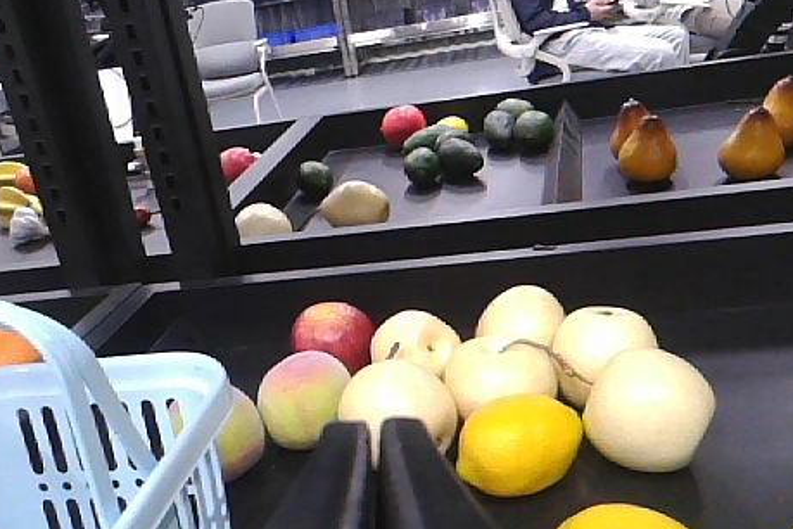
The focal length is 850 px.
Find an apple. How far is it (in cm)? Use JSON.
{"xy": [591, 334], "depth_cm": 63.6}
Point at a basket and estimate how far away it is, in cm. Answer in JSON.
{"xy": [23, 528], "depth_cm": 54.3}
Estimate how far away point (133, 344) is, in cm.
81.9
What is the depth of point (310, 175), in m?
1.32
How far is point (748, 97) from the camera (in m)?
1.46
